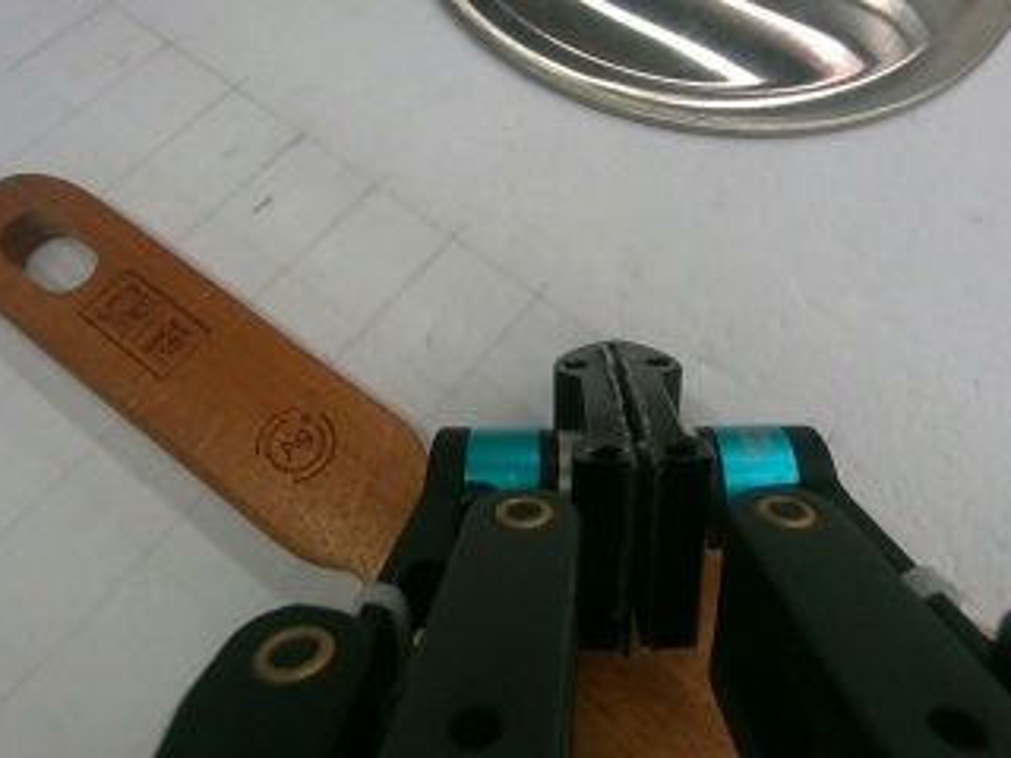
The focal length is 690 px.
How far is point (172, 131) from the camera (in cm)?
13.7
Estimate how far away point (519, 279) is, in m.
0.125
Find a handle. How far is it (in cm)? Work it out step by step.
Location: (301, 450)
Endpoints: (141, 428), (234, 300)
Apparent span = √((234 − 141)² + (428 − 300)²) = 158 px
Actual span ≈ 2.5 cm
Distance from the camera = focal length × actual span ÷ apparent span = 690 × 2.5 ÷ 158 = 10.9 cm
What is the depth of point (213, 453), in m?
0.106
